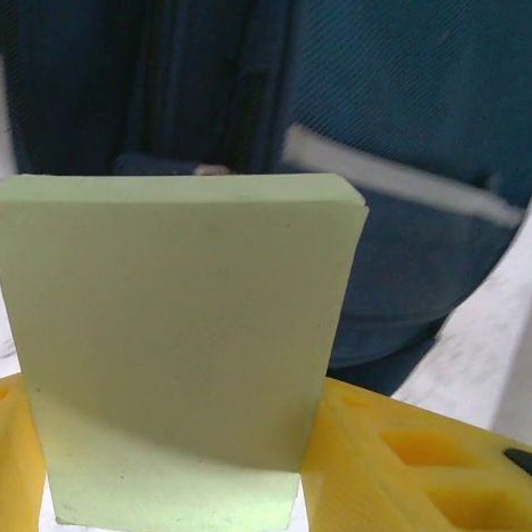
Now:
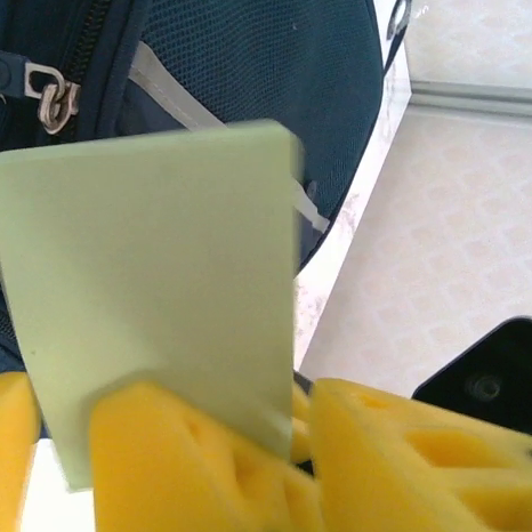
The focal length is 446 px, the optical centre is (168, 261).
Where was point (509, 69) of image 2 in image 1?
out of view
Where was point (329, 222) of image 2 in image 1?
[523, 210]
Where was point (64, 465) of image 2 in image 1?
moved
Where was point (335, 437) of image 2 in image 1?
on the gripper
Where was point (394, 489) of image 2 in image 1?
on the gripper
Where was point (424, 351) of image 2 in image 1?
out of view
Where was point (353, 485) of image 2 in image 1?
on the gripper
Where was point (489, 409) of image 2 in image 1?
out of view
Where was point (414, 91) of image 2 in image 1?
out of view
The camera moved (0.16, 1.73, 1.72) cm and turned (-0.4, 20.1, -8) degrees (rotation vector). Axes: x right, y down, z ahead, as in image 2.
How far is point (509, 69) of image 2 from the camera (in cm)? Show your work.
Same point in image 1: out of view, so can't triangulate
Depth by eye ≈ 57.0 cm
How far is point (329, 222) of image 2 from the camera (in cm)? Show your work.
Same point in image 1: (523, 210)
Lens distortion: small
With the camera's turn undone = (523, 210) rotated by (0.4, -20.1, 8) degrees = (320, 248)
Disparity in y = 248 - 222 = 26 px
Pixels from centre = 248 - 261 = -13 px
Depth = (focal length · move down - pixels from centre · move ahead) / disparity = (446 · 1.73 - (-13) · 1.72) / 26 = (771.58 - (-22.36)) / 26 = 793.94 / 26 = 30.5 cm
